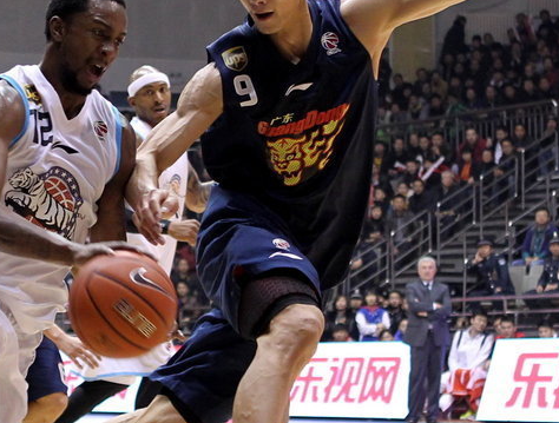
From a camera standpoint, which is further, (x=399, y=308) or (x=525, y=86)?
(x=525, y=86)

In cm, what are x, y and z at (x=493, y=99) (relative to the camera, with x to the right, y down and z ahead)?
(429, -224, 2767)

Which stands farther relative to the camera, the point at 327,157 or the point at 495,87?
the point at 495,87

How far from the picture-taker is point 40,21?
3053 centimetres

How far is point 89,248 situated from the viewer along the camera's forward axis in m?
4.01

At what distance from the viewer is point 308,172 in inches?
189

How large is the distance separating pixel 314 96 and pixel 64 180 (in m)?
0.93

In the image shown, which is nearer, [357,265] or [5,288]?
[5,288]

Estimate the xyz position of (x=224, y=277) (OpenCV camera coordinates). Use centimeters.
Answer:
(-18, 22, 454)

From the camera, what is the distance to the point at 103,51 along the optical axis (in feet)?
15.0

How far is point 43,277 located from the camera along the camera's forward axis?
4.61 m

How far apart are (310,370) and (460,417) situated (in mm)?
2109

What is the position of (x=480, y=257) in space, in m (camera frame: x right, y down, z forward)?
(3.03, 0.70, 20.62)

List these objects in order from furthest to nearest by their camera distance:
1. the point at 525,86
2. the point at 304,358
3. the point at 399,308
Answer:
the point at 525,86 > the point at 399,308 > the point at 304,358

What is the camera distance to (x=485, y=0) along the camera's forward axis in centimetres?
3175

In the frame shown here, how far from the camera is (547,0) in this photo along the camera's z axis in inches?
1247

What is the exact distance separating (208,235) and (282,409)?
77cm

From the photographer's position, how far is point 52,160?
459 cm

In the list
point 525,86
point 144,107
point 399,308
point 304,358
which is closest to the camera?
point 304,358

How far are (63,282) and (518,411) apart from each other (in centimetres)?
1306

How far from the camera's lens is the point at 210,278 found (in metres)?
4.67

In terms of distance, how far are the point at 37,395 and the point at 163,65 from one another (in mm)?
25247

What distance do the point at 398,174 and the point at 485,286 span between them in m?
4.97
